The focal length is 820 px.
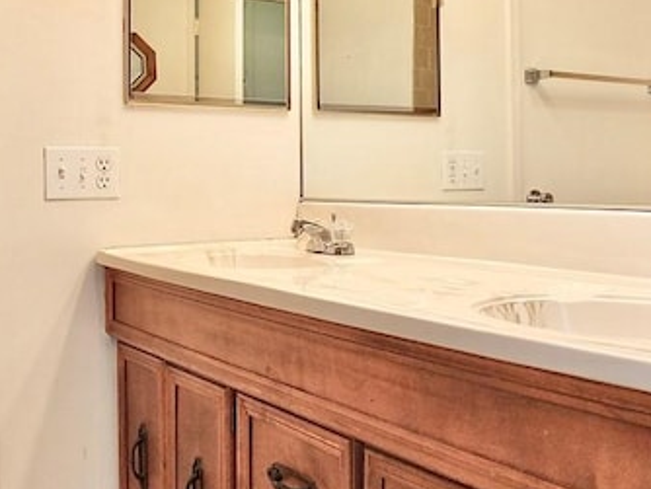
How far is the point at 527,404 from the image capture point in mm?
847

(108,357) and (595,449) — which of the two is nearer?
(595,449)

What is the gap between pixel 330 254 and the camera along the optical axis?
6.05 ft

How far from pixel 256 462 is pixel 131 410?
0.58m

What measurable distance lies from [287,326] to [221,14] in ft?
3.45

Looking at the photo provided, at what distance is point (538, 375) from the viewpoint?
0.82 metres

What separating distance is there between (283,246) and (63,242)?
51cm

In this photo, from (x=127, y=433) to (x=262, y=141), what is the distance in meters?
0.76

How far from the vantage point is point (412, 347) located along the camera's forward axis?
991 millimetres

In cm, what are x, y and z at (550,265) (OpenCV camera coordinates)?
(40, 4, 144)

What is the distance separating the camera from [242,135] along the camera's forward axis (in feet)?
6.69

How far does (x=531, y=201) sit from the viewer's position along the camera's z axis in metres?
1.60

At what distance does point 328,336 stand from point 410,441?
0.67 ft

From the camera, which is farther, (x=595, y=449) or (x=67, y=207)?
(x=67, y=207)

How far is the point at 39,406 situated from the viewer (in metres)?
1.84

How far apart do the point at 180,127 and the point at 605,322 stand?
3.81 ft

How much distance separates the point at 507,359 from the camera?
0.84 metres

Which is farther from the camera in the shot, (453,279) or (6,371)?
(6,371)

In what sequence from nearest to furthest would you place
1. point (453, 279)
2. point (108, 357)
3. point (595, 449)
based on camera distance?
1. point (595, 449)
2. point (453, 279)
3. point (108, 357)

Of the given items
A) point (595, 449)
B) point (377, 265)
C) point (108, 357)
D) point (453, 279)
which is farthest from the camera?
point (108, 357)

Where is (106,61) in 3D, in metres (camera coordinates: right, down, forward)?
(-0.49, -0.42, 1.85)

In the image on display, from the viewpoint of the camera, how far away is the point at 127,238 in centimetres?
190

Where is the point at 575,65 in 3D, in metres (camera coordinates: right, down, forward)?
(0.49, -0.35, 1.54)
